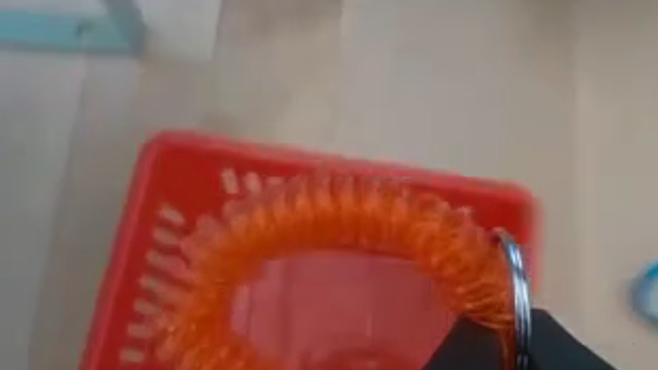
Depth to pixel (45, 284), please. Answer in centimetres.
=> It's 25.1 cm away.
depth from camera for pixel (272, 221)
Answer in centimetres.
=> 11.4 cm from the camera.
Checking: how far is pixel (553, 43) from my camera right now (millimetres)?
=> Estimated at 264 mm.
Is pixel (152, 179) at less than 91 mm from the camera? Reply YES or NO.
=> NO.
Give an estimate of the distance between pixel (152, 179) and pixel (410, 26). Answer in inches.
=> Around 4.9 in, point to point.
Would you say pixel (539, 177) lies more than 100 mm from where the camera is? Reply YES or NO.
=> YES.
